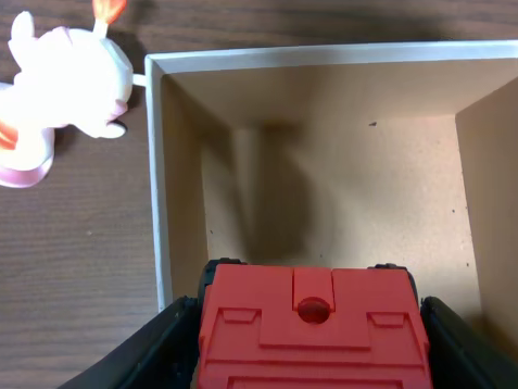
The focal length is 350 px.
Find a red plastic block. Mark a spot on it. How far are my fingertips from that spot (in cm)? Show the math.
Where the fingertips would meet: pixel (297, 319), depth ~ 9.5 cm
Red plastic block: pixel (316, 328), depth ~ 7.3 cm
Ahead = object depth - fingertip depth = 7.3 - 9.5 = -2.2 cm
Right of the fingertips ~ 0.4 cm
Down from the fingertips ~ -0.6 cm
Straight-line distance = sqrt(ahead**2 + right**2 + down**2) = sqrt((-2.2)**2 + 0.4**2 + (-0.6)**2) = 2.3 cm
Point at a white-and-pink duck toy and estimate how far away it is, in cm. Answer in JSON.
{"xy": [71, 89], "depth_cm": 18.7}
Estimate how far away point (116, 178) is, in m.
0.226
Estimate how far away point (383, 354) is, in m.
0.071
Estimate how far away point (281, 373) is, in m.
0.069
